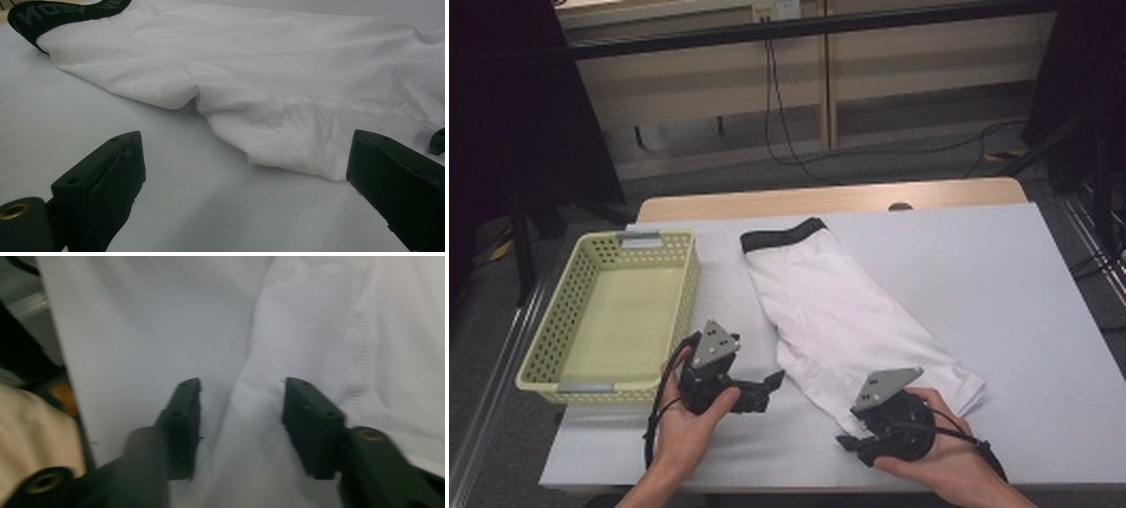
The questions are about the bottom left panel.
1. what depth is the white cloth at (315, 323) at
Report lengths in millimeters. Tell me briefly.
The range from the camera to the white cloth at (315, 323) is 132 millimeters.
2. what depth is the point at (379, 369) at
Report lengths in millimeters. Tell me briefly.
The range from the camera to the point at (379, 369) is 120 millimeters.
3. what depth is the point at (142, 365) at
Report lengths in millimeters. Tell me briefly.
The range from the camera to the point at (142, 365) is 126 millimeters.
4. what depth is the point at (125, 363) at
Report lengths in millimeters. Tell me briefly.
The range from the camera to the point at (125, 363) is 127 millimeters.
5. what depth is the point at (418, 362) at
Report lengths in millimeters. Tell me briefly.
The range from the camera to the point at (418, 362) is 120 millimeters.
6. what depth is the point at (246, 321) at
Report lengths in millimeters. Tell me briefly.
The range from the camera to the point at (246, 321) is 135 millimeters.
